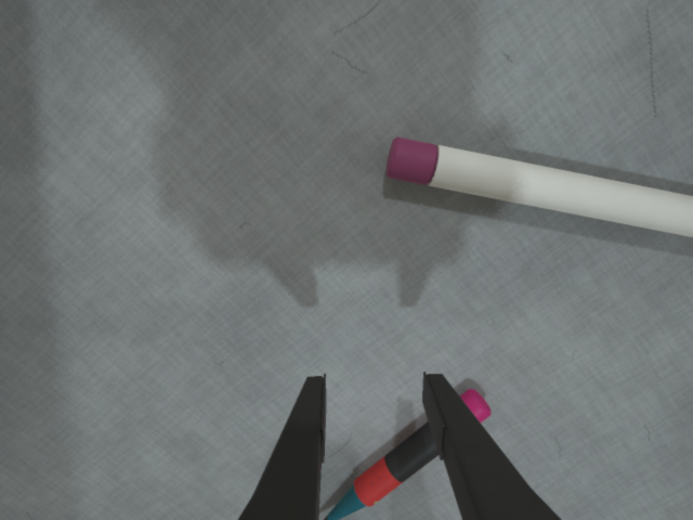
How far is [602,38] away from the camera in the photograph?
13.5 cm

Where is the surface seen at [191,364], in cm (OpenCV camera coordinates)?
(-6.2, 4.2, 17.2)

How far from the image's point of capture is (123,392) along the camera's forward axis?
0.177 m

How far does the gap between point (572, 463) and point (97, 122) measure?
0.228 m

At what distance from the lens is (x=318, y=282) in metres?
0.161

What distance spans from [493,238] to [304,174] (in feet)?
0.232

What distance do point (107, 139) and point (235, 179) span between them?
1.72 inches

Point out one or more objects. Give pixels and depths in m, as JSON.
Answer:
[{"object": "marker", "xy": [539, 186], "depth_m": 0.137}]

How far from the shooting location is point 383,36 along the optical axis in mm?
135

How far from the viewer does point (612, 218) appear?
0.466 ft

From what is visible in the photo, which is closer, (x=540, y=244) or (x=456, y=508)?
(x=540, y=244)

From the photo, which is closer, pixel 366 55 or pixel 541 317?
pixel 366 55

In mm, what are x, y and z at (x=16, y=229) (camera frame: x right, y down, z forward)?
(-118, -11, 155)

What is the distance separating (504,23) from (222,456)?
0.195 m

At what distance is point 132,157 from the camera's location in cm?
14.7

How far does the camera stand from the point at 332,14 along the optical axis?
0.133 metres

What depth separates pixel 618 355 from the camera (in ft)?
0.560
